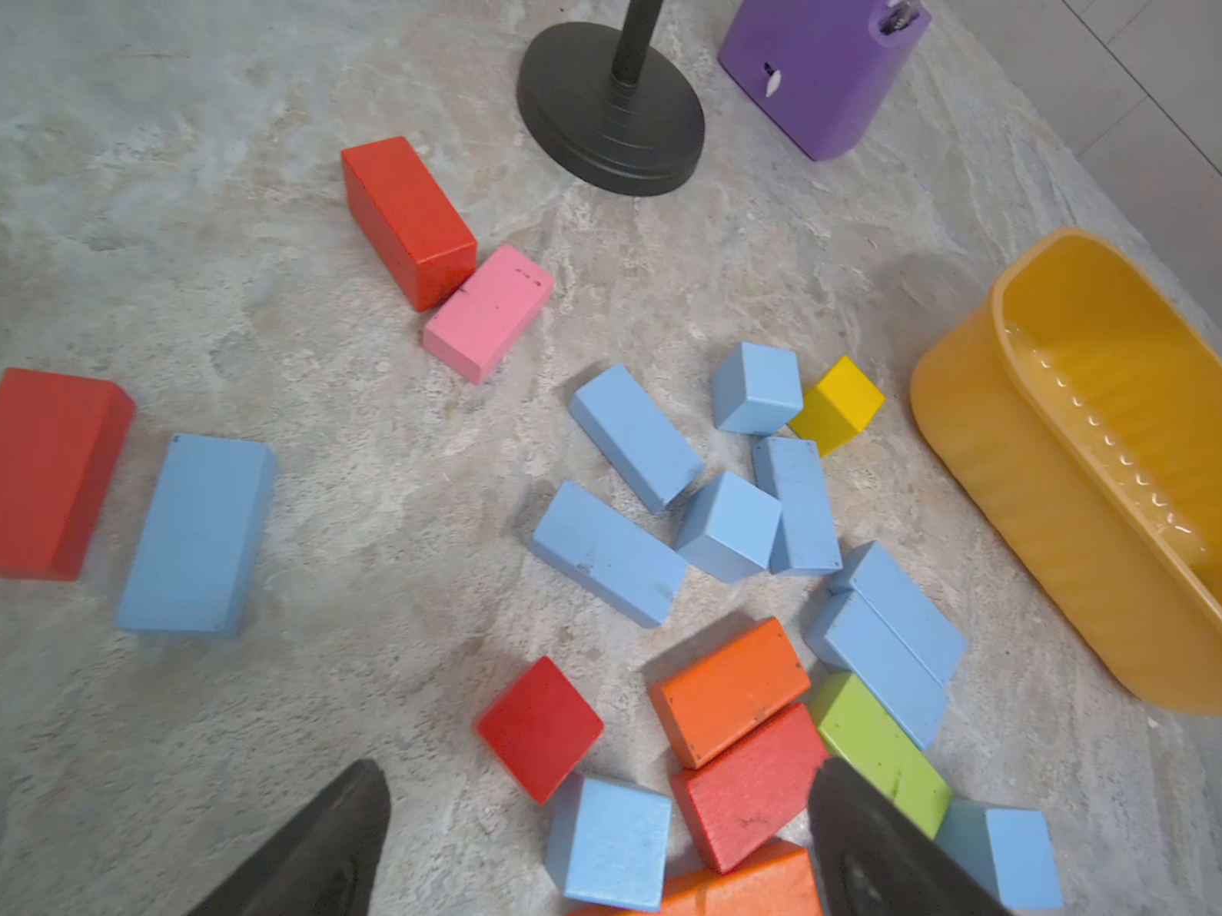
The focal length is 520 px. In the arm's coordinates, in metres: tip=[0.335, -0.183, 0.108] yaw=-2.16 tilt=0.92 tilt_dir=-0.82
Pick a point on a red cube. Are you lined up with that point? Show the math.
Red cube: pixel (540, 728)
Where the gripper would land if lowered vertically: (540, 757)
Offset right in the picture ≈ 0.000 m
Offset up in the picture ≈ 0.007 m
Picture right, in the arm's axes = (cos(yaw), sin(yaw)) = (cos(-2.16), sin(-2.16)) = (-0.556, -0.831)
Picture up, in the arm's axes = (-sin(yaw), cos(yaw)) = (0.831, -0.556)
Move = offset right × picture right + offset up × picture up = 0.000 × (-0.556, -0.831) + 0.007 × (0.831, -0.556) = (0.006, -0.004) m
New position = tip + move = (0.335, -0.183) + (0.006, -0.004) = (0.341, -0.187) m
Length of the move = √(0.006² + (-0.004)²) = 0.007 m
Lined up (within 0.02 m)? 0.007 < 0.02, so yes
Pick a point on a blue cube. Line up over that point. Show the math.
Blue cube: pixel (609, 839)
Where the gripper would land if lowered vertically: (540, 757)
Offset right in the picture ≈ 0.022 m
Offset up in the picture ≈ -0.021 m
Picture right, in the arm's axes = (cos(yaw), sin(yaw)) = (cos(-2.16), sin(-2.16)) = (-0.556, -0.831)
Picture up, in the arm's axes = (-sin(yaw), cos(yaw)) = (0.831, -0.556)
Move = offset right × picture right + offset up × picture up = 0.022 × (-0.556, -0.831) + (-0.021) × (0.831, -0.556) = (-0.030, -0.007) m
New position = tip + move = (0.335, -0.183) + (-0.030, -0.007) = (0.305, -0.190) m
Length of the move = √((-0.030)² + (-0.007)²) = 0.031 m
Lined up to begin with (within 0.02 m)? 0.031 ≥ 0.02, so no
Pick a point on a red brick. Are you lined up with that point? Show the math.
Red brick: pixel (29, 470)
Where the gripper would land if lowered vertically: (540, 757)
Offset right in the picture ≈ -0.153 m
Offset up in the picture ≈ 0.073 m
Picture right, in the arm's axes = (cos(yaw), sin(yaw)) = (cos(-2.16), sin(-2.16)) = (-0.556, -0.831)
Picture up, in the arm's axes = (-sin(yaw), cos(yaw)) = (0.831, -0.556)
Move = offset right × picture right + offset up × picture up = -0.153 × (-0.556, -0.831) + 0.073 × (0.831, -0.556) = (0.146, 0.087) m
New position = tip + move = (0.335, -0.183) + (0.146, 0.087) = (0.481, -0.096) m
Length of the move = √(0.146² + 0.087²) = 0.170 m
Lined up (within 0.02 m)? 0.170 ≥ 0.02, so no
